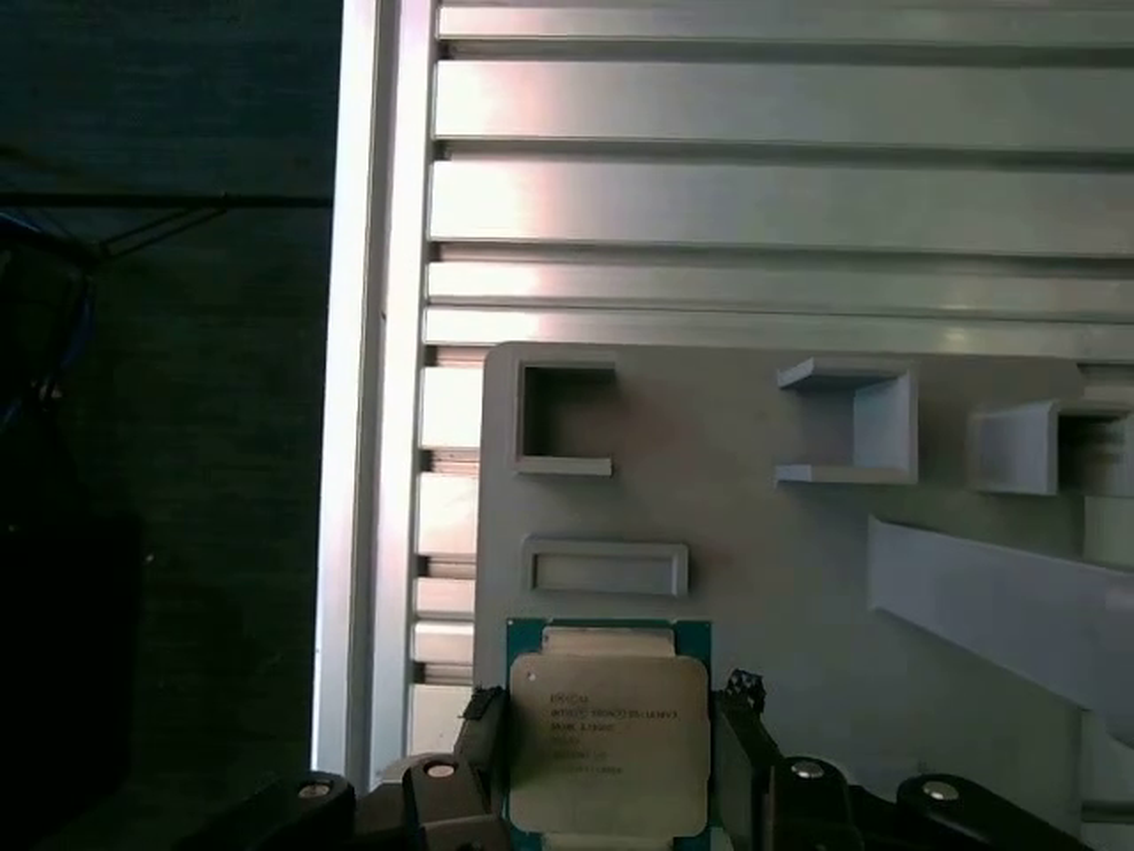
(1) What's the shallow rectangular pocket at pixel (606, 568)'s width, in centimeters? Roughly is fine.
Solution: 2 centimeters.
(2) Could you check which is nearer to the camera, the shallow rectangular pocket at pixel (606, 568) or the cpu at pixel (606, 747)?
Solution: The cpu.
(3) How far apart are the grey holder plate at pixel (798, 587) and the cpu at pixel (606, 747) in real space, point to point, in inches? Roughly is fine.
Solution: 5 inches.
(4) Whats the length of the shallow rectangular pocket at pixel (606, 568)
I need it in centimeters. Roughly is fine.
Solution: 6 centimeters.
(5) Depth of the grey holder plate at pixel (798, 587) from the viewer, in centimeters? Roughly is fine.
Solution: 25 centimeters.
